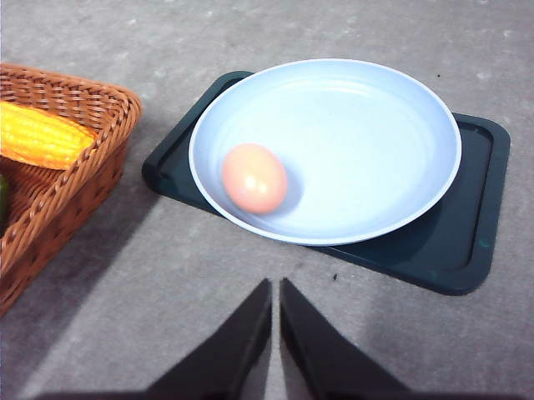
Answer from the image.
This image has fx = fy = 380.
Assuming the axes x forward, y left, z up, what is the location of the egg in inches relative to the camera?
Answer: 9.8, 0.5, 0.6
